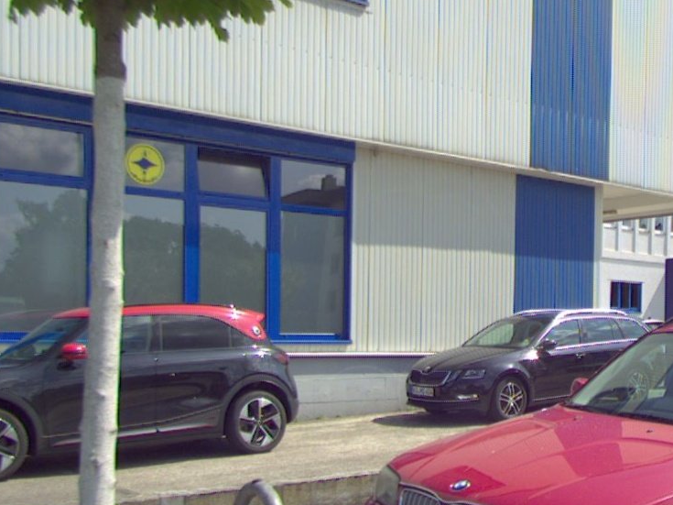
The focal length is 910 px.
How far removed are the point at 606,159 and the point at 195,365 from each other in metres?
9.45

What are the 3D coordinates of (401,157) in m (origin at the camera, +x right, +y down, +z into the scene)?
(1.04, -1.41, 14.30)

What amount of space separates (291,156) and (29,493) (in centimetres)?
662

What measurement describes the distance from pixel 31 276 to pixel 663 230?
31774 millimetres

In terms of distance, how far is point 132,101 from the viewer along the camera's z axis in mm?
3194

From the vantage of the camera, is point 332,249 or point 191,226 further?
point 332,249

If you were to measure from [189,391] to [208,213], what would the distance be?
3463mm

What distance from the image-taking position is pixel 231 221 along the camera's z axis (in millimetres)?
12858

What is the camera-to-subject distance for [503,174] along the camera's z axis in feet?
50.5

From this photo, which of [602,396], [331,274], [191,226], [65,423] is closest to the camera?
[602,396]

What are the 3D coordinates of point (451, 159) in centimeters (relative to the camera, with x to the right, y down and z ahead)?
(190, -145, 1484)

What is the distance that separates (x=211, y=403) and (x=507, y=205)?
24.1 feet

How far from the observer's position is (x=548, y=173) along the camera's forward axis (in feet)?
52.3

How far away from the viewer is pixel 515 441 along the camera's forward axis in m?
3.90

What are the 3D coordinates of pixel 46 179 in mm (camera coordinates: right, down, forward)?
(-3407, -812, 11645)

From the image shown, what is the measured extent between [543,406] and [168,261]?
835 cm

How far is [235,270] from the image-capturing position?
12.8 metres

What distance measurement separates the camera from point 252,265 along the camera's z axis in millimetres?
12972

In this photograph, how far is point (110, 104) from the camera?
310 cm

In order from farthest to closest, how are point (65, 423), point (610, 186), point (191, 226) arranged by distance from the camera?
point (610, 186) > point (191, 226) > point (65, 423)

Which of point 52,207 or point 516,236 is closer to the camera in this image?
point 52,207

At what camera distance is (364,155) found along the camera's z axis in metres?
14.0

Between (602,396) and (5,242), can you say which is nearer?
(602,396)
